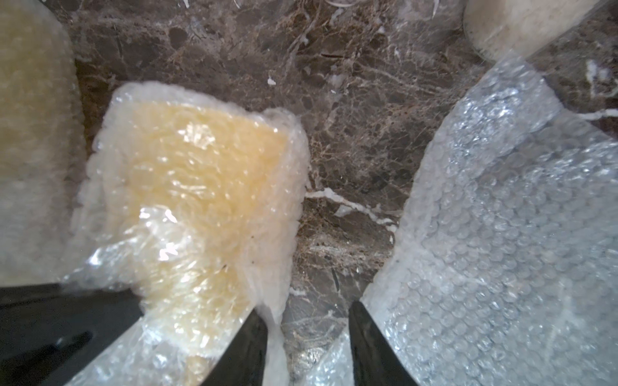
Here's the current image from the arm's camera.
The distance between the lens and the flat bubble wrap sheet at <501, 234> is 155 mm.
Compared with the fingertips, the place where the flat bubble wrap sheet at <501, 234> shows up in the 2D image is higher.
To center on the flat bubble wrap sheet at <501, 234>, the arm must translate right.
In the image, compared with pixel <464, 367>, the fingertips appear higher.
